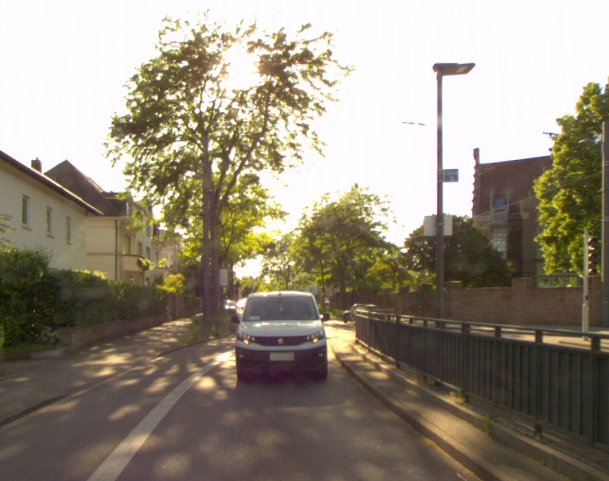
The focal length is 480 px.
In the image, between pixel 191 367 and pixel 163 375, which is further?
pixel 191 367

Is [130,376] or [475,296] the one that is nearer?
[130,376]

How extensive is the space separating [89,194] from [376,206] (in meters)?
28.5

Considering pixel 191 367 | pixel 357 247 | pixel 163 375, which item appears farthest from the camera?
pixel 357 247

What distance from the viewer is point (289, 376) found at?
10.1 metres

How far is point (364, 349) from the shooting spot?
43.3 feet

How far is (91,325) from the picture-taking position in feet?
46.4

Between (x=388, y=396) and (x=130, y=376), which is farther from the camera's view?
(x=130, y=376)

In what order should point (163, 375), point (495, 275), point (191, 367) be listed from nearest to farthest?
point (163, 375)
point (191, 367)
point (495, 275)

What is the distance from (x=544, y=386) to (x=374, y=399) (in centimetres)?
340

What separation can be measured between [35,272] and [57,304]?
104 cm

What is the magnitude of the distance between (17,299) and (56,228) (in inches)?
515

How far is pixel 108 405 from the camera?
730 cm

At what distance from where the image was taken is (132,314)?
19.5 meters

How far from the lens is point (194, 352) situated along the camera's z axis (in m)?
15.3

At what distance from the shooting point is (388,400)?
729 centimetres

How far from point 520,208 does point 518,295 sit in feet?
101

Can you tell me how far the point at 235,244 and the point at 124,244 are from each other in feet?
33.2

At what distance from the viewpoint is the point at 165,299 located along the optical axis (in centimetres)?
2718

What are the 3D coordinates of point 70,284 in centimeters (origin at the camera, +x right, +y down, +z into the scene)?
(-657, 120, 1261)

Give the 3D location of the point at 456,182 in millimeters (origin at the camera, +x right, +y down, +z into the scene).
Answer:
(2071, -768, 7318)

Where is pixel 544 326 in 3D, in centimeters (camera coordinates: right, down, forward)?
(1297, 491, 2827)

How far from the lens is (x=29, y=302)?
12.3 m
